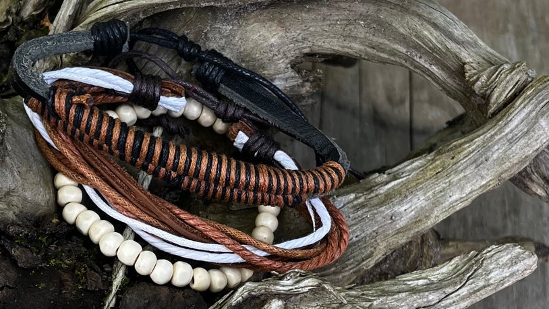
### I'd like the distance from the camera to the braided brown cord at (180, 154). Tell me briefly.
I'd estimate 28.3 cm.

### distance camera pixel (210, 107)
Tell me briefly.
Roughly 30.4 cm from the viewpoint.

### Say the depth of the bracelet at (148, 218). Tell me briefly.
The depth is 28.5 cm.

